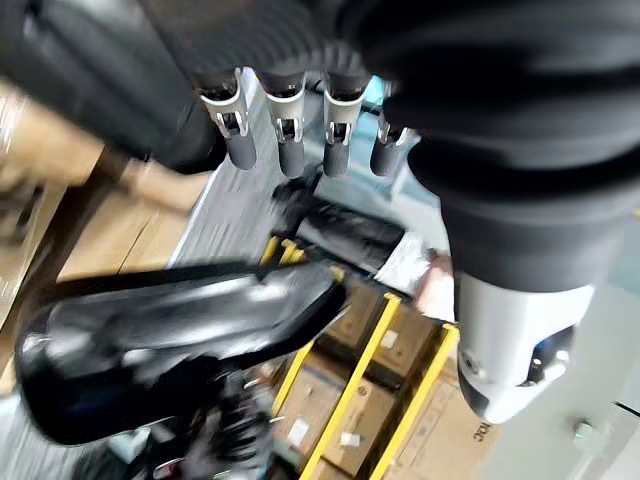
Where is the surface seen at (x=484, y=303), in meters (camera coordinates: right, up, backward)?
(0.048, -0.017, -0.094)

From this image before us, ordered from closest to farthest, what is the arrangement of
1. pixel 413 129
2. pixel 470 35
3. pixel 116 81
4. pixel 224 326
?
pixel 470 35, pixel 413 129, pixel 116 81, pixel 224 326

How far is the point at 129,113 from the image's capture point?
23.4cm

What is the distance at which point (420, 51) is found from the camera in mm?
59

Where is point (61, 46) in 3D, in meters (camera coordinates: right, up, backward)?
(-0.152, 0.115, -0.171)

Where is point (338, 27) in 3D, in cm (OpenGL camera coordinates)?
(0.2, 5.0, -6.9)

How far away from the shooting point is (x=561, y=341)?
0.107 m

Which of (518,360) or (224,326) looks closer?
(518,360)

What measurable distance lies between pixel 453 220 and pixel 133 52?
24.5 cm

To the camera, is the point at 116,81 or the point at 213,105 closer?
the point at 213,105

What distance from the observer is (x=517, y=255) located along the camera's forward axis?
0.075 m

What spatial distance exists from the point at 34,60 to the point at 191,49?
0.514 feet

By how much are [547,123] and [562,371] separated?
0.102 meters

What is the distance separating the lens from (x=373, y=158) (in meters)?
0.175

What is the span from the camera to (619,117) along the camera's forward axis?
61 mm

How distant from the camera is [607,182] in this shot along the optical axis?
71 millimetres

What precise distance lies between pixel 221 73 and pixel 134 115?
18.4 centimetres

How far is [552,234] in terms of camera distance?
69 millimetres

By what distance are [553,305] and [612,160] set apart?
3.9 centimetres

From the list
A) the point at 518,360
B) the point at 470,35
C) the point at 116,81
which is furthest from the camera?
the point at 116,81

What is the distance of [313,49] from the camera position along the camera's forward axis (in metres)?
0.080

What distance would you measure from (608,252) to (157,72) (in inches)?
11.39
